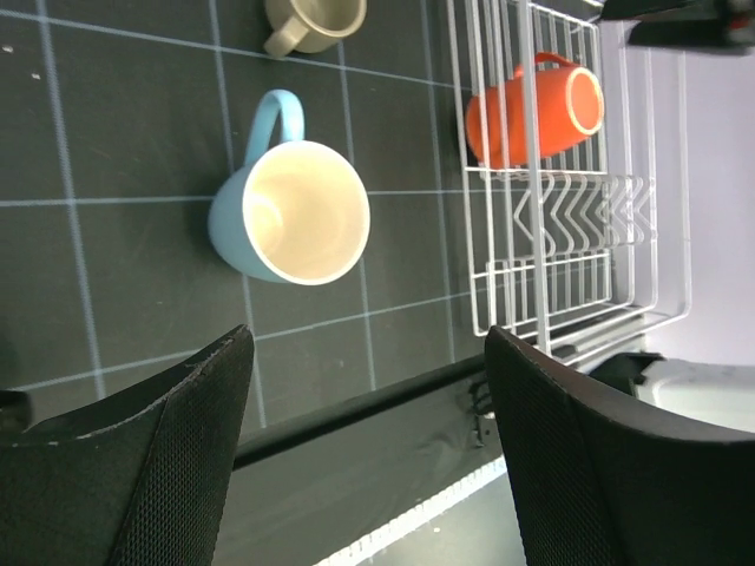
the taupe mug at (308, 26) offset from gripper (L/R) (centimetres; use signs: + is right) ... -4.3
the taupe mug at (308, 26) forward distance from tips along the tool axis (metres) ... 0.262
